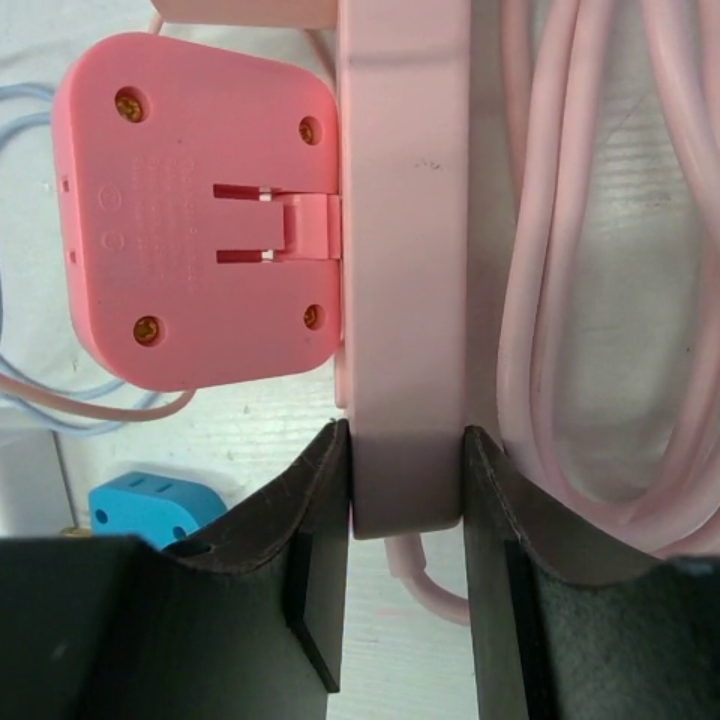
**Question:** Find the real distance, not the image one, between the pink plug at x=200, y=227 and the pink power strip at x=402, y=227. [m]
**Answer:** 0.042 m

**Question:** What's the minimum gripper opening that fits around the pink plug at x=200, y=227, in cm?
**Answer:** 5.4 cm

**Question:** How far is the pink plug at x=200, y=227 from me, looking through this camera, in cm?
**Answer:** 11.6 cm

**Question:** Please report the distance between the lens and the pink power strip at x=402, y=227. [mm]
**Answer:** 128 mm

